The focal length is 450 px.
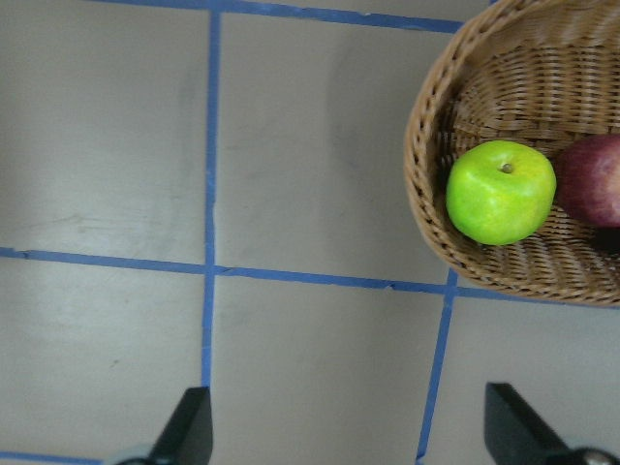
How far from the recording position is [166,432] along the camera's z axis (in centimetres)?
11.7

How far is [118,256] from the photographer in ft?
1.420

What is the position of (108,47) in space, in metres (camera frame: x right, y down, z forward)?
(-0.175, -0.159, 0.386)

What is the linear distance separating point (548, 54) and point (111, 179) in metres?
0.401

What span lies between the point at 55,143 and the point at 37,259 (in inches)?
4.50

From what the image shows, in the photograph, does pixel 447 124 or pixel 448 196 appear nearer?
pixel 448 196

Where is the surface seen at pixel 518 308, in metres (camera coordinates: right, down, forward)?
(0.204, 0.075, 0.445)

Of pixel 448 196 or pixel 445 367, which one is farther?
pixel 445 367

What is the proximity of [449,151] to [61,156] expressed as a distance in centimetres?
35.0

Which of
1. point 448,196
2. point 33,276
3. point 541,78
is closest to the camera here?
point 448,196

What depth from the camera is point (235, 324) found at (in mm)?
450

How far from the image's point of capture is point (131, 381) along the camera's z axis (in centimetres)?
46.7

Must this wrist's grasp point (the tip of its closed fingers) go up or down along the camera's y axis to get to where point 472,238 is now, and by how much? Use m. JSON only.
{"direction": "up", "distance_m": 0.053}

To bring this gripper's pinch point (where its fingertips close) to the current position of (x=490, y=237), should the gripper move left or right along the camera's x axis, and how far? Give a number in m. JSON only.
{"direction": "right", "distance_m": 0.127}

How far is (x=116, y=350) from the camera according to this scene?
458mm

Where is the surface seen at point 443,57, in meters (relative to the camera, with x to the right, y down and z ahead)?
(0.094, -0.125, 0.322)

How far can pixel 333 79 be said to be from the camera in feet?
1.285

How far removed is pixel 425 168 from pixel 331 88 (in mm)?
114

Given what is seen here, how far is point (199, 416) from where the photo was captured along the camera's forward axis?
13.0cm

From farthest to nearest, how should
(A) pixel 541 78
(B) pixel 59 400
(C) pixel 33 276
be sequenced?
(B) pixel 59 400, (C) pixel 33 276, (A) pixel 541 78

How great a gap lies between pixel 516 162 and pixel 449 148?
0.072 m

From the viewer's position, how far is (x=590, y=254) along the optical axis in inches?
15.99

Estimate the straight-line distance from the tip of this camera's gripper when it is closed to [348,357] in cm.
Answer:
30.8

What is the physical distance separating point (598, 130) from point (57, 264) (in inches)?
20.25

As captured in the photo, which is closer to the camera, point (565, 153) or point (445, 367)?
point (565, 153)

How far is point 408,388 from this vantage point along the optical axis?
1.533 feet

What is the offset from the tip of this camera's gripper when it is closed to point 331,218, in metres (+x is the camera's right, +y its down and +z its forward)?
(0.007, -0.071, 0.262)
